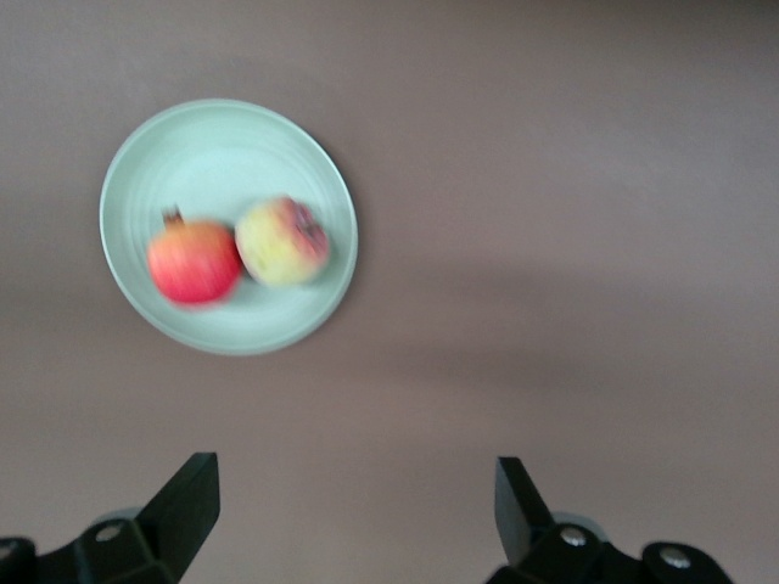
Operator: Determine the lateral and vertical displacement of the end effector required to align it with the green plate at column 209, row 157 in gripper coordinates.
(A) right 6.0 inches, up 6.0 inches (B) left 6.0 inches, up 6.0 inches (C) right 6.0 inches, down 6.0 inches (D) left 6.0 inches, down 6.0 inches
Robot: (B) left 6.0 inches, up 6.0 inches
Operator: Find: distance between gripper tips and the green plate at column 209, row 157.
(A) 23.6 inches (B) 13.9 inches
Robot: (B) 13.9 inches
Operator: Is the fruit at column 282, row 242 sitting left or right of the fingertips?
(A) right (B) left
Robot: (B) left
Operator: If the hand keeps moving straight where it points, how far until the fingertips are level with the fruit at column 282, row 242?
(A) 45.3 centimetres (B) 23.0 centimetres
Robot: (B) 23.0 centimetres
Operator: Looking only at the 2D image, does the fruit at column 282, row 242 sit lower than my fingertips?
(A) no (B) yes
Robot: (A) no
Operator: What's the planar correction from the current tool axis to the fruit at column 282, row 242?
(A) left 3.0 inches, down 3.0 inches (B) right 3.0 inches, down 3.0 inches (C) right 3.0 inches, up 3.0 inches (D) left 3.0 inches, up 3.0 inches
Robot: (D) left 3.0 inches, up 3.0 inches
